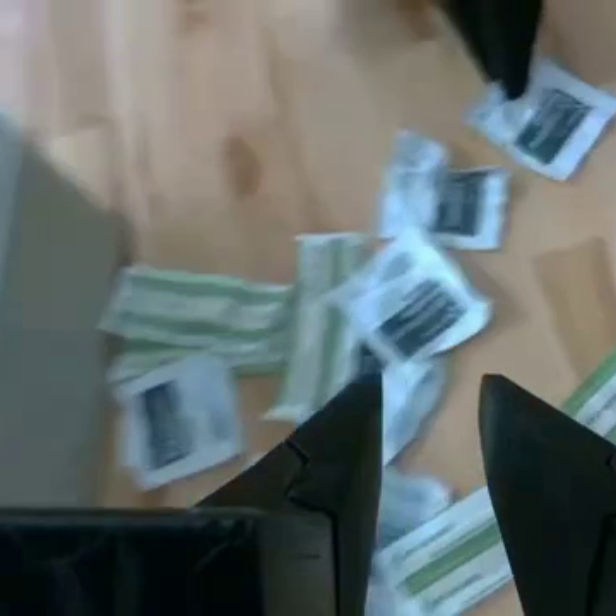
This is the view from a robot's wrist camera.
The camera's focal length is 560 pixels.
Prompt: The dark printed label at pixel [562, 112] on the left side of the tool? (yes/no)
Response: no

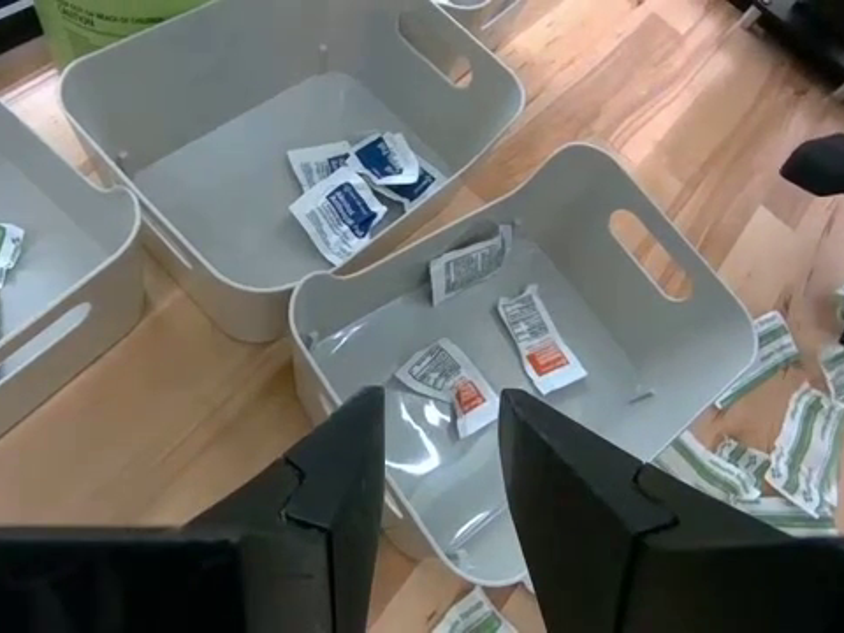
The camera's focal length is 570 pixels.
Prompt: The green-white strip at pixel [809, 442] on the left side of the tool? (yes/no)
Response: no

